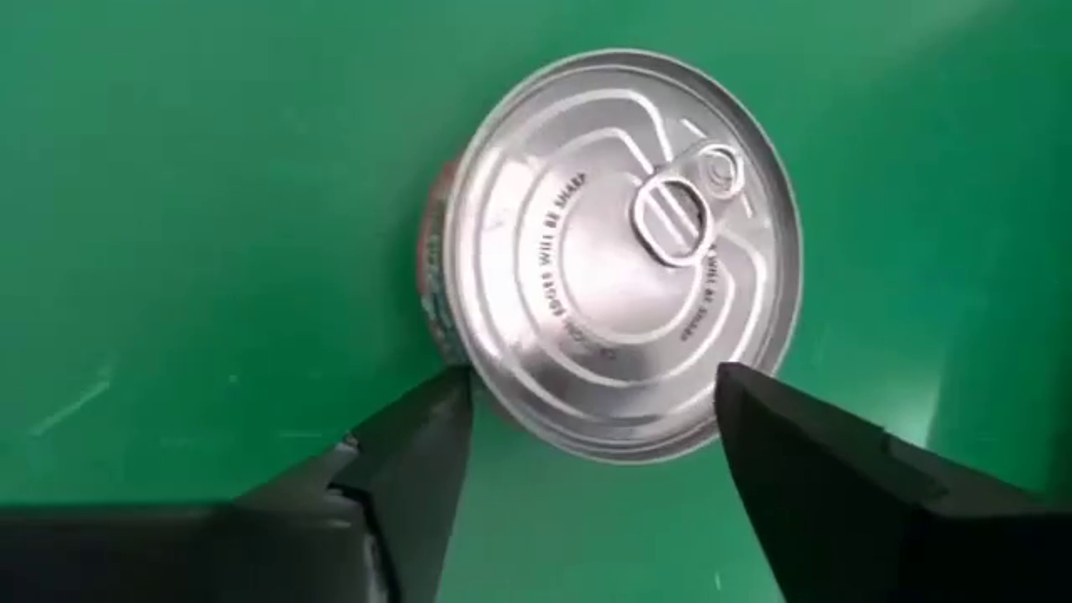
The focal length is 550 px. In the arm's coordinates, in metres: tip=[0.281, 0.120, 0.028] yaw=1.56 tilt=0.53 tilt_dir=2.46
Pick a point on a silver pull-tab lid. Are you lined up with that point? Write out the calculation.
Silver pull-tab lid: pixel (612, 253)
Spot straight below the gripper: (588, 393)
Offset right in the picture ≈ 0.004 m
Offset up in the picture ≈ 0.028 m
Picture right, in the arm's axes = (cos(yaw), sin(yaw)) = (cos(1.56), sin(1.56)) = (0.011, 1.000)
Picture up, in the arm's axes = (-sin(yaw), cos(yaw)) = (-1.000, 0.011)
Move = offset right * picture right + offset up * picture up = 0.004 * (0.011, 1.000) + 0.028 * (-1.000, 0.011) = (-0.028, 0.004) m
New position = tip + move = (0.281, 0.120) + (-0.028, 0.004) = (0.253, 0.124) m
Distance to move = sqrt((-0.028)^2 + 0.004^2) = 0.028 m
Lined up (within 0.02 m)? 0.028 >= 0.02, so no
